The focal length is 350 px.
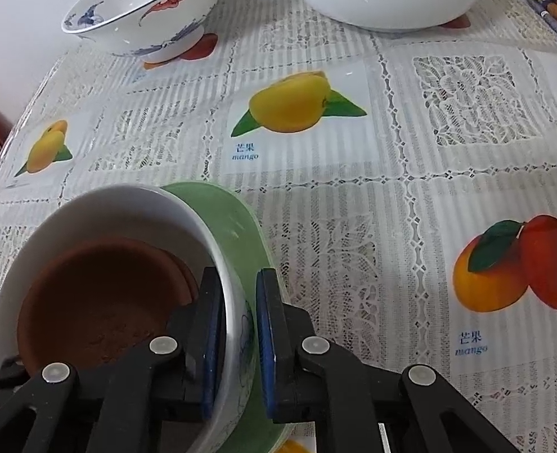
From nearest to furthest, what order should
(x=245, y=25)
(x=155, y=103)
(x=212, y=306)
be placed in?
1. (x=212, y=306)
2. (x=155, y=103)
3. (x=245, y=25)

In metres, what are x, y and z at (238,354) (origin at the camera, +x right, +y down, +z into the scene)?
(-0.010, 0.036, 0.092)

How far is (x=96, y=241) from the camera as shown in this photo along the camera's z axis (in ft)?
0.405

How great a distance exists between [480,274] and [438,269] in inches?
0.91

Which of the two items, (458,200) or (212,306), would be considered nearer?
(212,306)

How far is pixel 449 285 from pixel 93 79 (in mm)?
383

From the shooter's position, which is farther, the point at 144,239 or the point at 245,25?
the point at 245,25

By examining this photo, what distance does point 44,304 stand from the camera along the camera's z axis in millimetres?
113

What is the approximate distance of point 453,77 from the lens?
207 mm

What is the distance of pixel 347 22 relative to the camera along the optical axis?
9.31 inches

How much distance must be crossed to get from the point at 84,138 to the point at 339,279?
25.0 centimetres

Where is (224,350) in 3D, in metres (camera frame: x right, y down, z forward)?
(-0.014, 0.035, 0.092)

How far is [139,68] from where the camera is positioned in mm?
306

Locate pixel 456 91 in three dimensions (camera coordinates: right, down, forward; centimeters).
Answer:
(12.5, -8.8, 20.2)

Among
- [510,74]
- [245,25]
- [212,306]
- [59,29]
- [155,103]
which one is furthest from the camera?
[59,29]

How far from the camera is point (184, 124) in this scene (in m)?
0.242

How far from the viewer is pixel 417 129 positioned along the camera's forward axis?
0.197 metres

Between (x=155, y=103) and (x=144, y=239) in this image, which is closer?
(x=144, y=239)

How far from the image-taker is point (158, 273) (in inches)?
4.80

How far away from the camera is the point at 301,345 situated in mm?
84

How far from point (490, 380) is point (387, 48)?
22.7 cm

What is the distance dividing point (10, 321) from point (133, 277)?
6.9cm

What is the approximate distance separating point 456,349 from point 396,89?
6.44 inches
